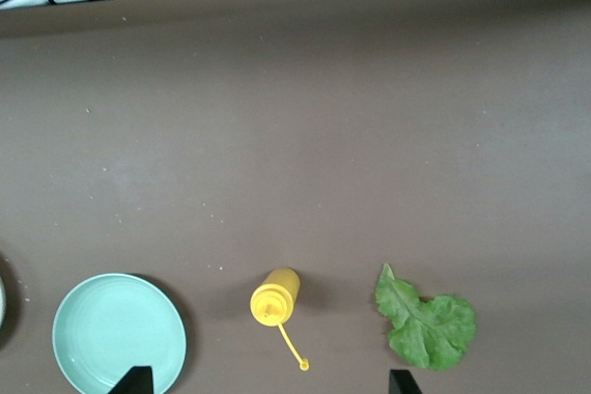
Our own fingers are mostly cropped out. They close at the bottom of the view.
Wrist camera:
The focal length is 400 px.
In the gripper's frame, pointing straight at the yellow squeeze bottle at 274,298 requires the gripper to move down.
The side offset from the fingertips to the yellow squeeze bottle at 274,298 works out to 1.6 centimeters left.
